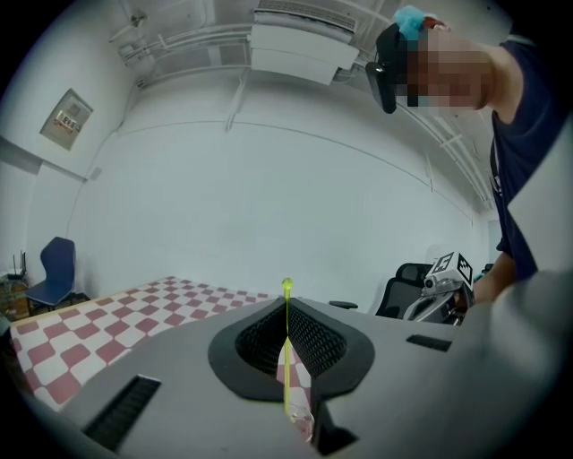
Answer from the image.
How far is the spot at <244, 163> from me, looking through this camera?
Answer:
~96.2 centimetres
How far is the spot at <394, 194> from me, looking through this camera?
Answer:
~113.0 centimetres
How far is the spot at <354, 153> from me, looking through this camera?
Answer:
~111.1 centimetres
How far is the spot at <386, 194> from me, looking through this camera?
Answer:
~111.1 centimetres
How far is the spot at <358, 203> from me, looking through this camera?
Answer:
~105.1 centimetres
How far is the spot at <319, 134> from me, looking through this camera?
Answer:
~108.5 centimetres
